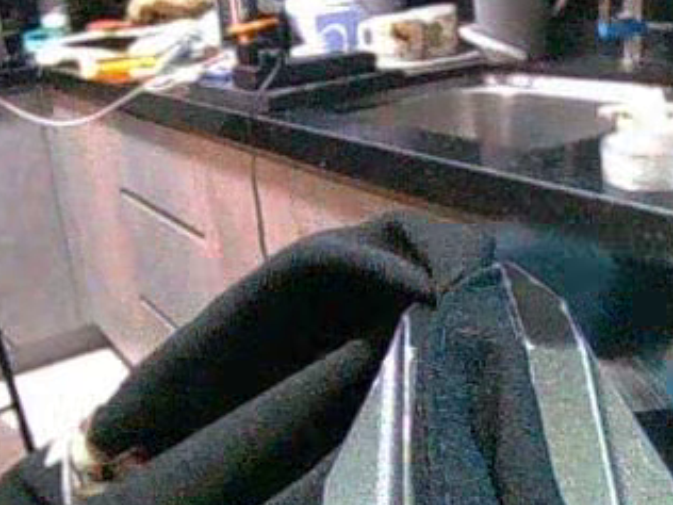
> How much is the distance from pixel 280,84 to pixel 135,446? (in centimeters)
105.1cm
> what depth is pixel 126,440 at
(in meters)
0.137m
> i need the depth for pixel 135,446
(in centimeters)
13.6cm
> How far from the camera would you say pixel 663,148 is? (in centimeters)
60.1cm
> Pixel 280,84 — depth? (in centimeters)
115.4cm
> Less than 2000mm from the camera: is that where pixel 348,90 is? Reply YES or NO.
YES
